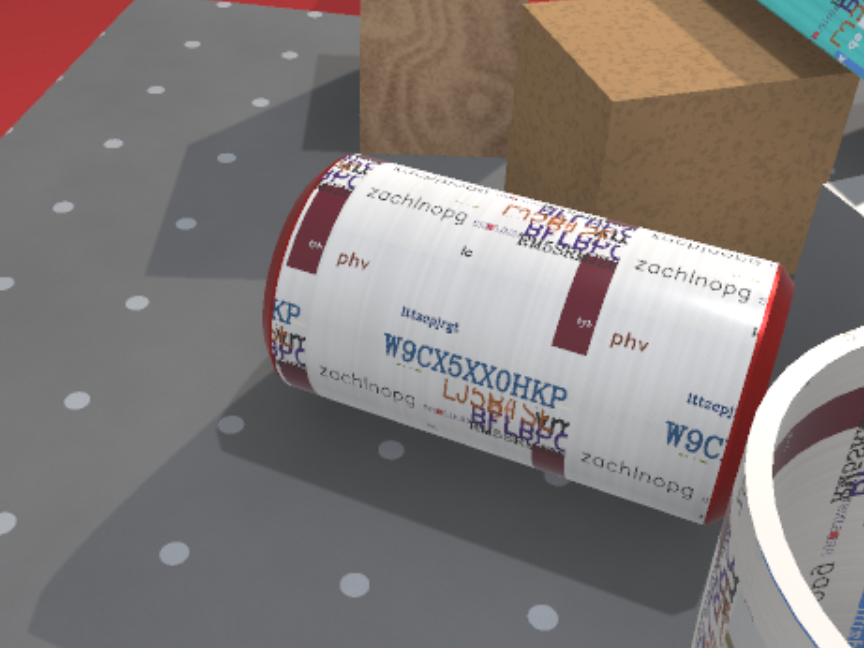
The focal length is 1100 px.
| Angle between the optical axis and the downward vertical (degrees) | 50 |
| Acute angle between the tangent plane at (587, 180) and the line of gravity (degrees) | 0 |
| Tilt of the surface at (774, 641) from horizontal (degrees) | 90 |
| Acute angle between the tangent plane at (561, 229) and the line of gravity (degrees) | 88 |
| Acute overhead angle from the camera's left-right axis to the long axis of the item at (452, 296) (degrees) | 23 |
